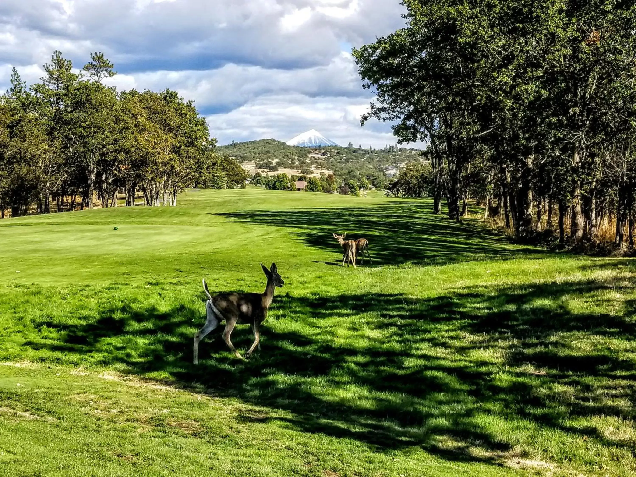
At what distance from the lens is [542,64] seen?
26969 mm

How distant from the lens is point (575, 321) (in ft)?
44.4

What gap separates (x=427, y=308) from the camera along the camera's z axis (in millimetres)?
15711

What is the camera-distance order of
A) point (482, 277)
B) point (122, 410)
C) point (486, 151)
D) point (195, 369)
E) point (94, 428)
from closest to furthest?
1. point (94, 428)
2. point (122, 410)
3. point (195, 369)
4. point (482, 277)
5. point (486, 151)

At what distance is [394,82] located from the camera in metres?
39.2

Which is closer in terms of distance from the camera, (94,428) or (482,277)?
(94,428)

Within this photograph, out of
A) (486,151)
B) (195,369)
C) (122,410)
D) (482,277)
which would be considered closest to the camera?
(122,410)

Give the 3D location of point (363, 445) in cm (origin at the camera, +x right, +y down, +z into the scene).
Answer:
(72, 323, 800)

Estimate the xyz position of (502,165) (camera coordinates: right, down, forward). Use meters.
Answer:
(11.93, -4.74, 32.97)

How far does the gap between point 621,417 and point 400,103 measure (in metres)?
38.0

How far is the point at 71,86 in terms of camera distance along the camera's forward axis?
2675 inches

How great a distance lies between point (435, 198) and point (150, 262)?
44.8 metres

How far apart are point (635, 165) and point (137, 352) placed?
79.1 feet

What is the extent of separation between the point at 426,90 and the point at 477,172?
15.7 m

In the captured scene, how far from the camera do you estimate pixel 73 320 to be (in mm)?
15180

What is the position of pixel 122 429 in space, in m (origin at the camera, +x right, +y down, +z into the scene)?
(-2.90, 2.83, 7.59)

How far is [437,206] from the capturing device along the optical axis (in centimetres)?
5909

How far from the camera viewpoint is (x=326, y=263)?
77.0ft

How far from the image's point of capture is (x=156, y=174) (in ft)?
240

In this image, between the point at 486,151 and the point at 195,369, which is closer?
the point at 195,369

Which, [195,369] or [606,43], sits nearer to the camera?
[195,369]

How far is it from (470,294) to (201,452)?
11.6m

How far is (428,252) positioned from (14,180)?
60.2 m
